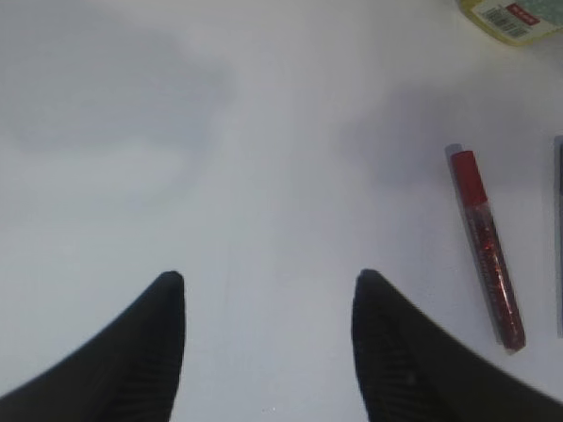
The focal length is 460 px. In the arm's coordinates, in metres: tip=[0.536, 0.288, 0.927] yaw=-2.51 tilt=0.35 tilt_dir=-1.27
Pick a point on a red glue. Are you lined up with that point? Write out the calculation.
Red glue: at (487, 247)
Where the gripper would land: (235, 223)
Offset right in the picture: about 0.151 m
Offset up in the picture: about -0.014 m
Picture right, in the arm's axes = (cos(yaw), sin(yaw)) = (cos(-2.51), sin(-2.51)) = (-0.807, -0.590)
Picture up, in the arm's axes = (-sin(yaw), cos(yaw)) = (0.590, -0.807)
Move = offset right * picture right + offset up * picture up = 0.151 * (-0.807, -0.590) + (-0.014) * (0.590, -0.807) = (-0.130, -0.078) m
Goal = tip + move = (0.536, 0.288) + (-0.130, -0.078) = (0.406, 0.210) m
Distance to move = sqrt((-0.130)^2 + (-0.078)^2) = 0.152 m
Lined up (within 0.02 m)? 0.152 >= 0.02, so no
